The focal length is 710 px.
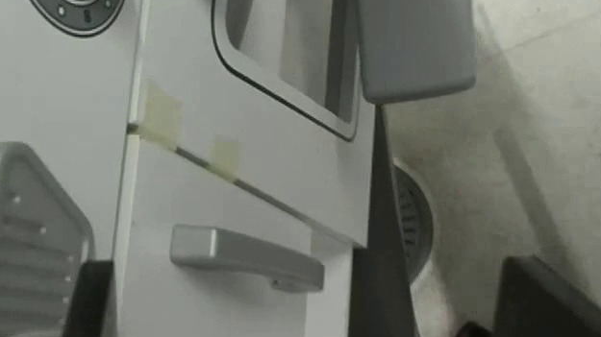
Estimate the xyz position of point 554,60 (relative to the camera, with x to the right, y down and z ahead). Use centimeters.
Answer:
(33.5, -14.3, 103.3)

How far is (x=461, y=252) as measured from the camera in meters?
1.00

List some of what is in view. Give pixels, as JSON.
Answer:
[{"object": "door handle", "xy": [247, 254]}]

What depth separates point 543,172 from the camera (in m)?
1.00

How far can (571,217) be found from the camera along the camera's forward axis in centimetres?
96.8

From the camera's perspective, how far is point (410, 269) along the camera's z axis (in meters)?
0.99

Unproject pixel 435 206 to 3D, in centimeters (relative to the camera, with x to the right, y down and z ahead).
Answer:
(18.2, 5.5, 101.9)

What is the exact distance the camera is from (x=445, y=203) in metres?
1.02

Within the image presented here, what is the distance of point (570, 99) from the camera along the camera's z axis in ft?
3.32

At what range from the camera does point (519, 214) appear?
99.0 centimetres

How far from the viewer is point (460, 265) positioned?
3.264ft
